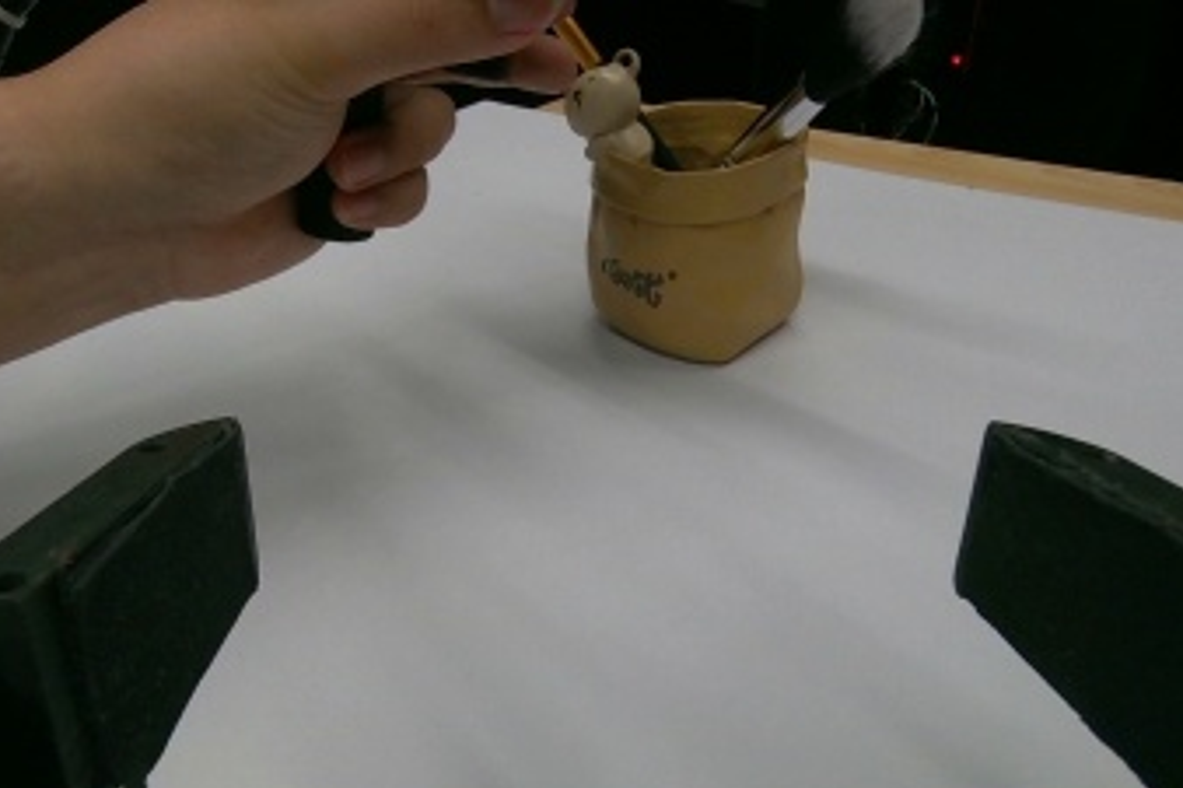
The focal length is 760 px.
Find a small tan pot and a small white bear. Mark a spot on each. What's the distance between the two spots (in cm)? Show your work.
Small tan pot: pixel (691, 243), depth ≈ 26.3 cm
Small white bear: pixel (603, 99), depth ≈ 26.3 cm
Gap across the image ≈ 5.8 cm
Depth gap = 26.3 - 26.3 = 0.0 cm
Straight-line distance = sqrt(gap across the image^2 + depth gap^2) = sqrt(5.8^2 + 0.0^2) = 5.8 cm
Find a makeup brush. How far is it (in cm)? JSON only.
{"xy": [866, 43], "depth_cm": 21.4}
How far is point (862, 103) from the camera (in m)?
1.55
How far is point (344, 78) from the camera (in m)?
0.19
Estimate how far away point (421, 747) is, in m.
0.18
